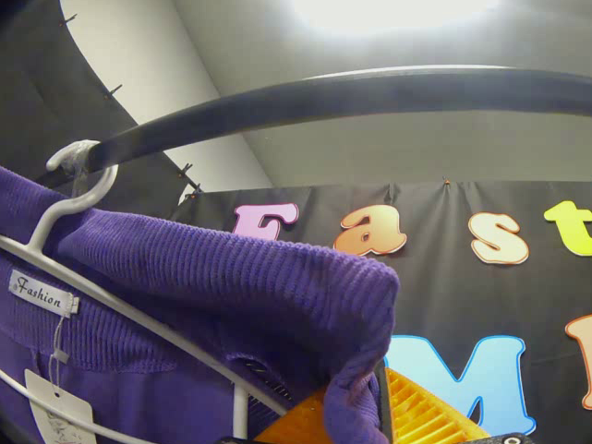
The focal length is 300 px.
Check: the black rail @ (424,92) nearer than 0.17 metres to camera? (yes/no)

yes

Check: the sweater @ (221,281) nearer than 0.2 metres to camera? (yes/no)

yes

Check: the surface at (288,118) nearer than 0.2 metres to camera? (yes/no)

yes

